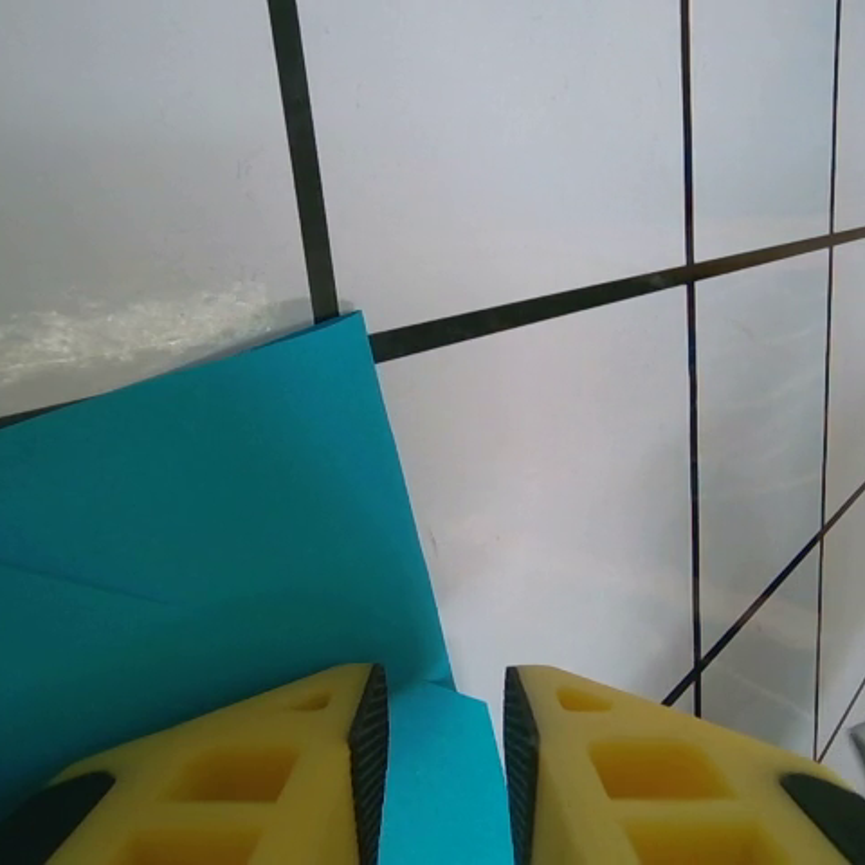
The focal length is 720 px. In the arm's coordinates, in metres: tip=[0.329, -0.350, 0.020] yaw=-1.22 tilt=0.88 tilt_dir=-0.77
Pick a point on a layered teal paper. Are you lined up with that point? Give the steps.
Layered teal paper: at (175, 545)
Where the gripper would land if it went straight down: (401, 677)
Gap right in the picture ≈ -0.032 m
Gap up in the picture ≈ 0.024 m
Picture right, in the arm's axes = (cos(yaw), sin(yaw)) = (cos(-1.22), sin(-1.22)) = (0.344, -0.939)
Picture up, in the arm's axes = (-sin(yaw), cos(yaw)) = (0.939, 0.344)
Move = gap right × picture right + gap up × picture up = -0.032 × (0.344, -0.939) + 0.024 × (0.939, 0.344) = (0.012, 0.038) m
Goal = tip + move = (0.329, -0.350) + (0.012, 0.038) = (0.341, -0.312) m
Distance to move = √(0.012² + 0.038²) = 0.040 m
Lined up (within 0.02 m)? 0.040 ≥ 0.02, so no
